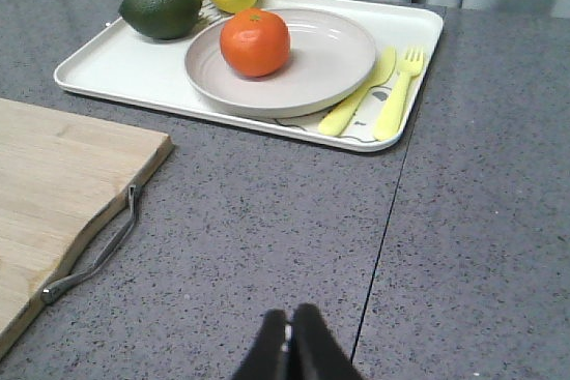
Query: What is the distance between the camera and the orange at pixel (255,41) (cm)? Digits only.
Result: 50.0
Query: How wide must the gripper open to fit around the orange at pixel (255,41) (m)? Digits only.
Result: 0.070
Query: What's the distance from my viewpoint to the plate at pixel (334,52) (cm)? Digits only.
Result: 57.2
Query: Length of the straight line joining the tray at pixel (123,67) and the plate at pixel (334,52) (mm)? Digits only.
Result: 235
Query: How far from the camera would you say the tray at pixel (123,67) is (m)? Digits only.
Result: 0.570
